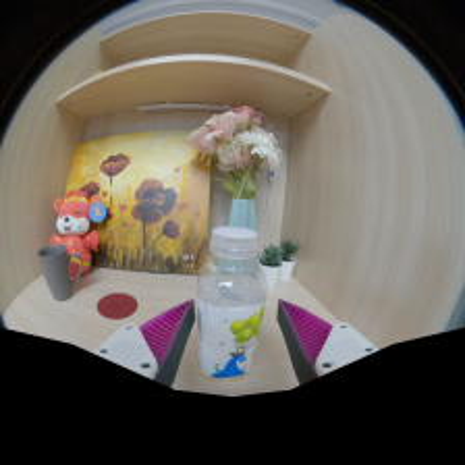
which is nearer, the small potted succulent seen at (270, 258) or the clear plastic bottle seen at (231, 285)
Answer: the clear plastic bottle
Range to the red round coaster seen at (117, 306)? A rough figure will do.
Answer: 27 cm
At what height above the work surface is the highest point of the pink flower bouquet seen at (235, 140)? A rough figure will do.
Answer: 40 cm
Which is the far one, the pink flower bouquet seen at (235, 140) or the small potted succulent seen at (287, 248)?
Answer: the small potted succulent
